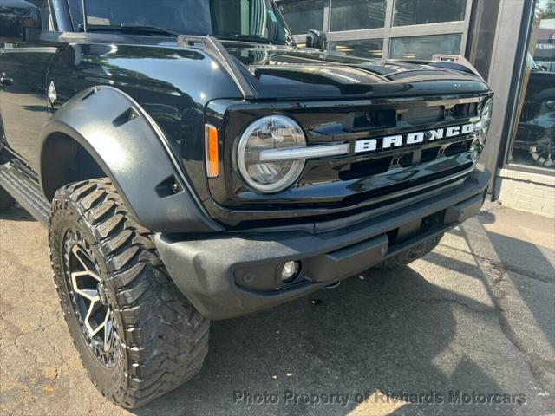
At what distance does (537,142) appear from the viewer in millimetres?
5238

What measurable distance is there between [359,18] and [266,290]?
18.7 ft

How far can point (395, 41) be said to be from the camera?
19.7ft

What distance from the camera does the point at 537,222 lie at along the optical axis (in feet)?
15.8

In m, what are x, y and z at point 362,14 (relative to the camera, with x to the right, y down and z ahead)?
(1.18, -2.69, 6.32)

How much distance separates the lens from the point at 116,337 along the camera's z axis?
1939 millimetres

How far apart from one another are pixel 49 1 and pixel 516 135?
16.1 ft

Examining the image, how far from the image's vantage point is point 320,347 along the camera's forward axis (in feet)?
8.30

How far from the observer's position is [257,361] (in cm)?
242

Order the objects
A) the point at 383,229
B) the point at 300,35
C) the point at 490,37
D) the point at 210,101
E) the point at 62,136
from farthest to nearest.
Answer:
the point at 300,35, the point at 490,37, the point at 62,136, the point at 383,229, the point at 210,101

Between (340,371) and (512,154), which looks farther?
(512,154)

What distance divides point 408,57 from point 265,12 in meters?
3.08

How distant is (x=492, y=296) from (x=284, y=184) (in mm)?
2264

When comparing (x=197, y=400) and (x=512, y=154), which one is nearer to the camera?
(x=197, y=400)

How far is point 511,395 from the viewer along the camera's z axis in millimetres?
2223

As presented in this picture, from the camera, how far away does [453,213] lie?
230 cm

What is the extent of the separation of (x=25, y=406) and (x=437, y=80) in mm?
2426

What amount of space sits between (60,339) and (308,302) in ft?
4.88

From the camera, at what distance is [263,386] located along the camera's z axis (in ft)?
7.38

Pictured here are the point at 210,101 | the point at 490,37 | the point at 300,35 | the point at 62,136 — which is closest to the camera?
the point at 210,101

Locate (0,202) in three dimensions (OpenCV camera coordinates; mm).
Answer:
(-2584, -53, 4242)

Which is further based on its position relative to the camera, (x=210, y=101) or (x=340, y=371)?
(x=340, y=371)

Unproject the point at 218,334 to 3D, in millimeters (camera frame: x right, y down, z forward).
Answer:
(-337, 726, 2615)
